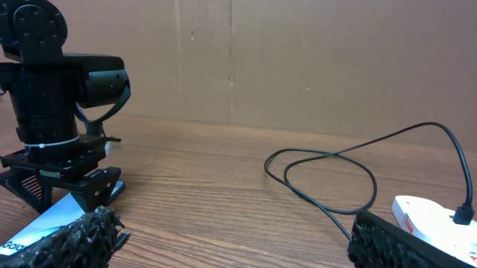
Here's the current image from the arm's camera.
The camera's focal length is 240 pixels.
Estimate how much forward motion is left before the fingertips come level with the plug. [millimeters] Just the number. 147
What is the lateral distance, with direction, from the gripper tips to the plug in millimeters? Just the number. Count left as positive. -266
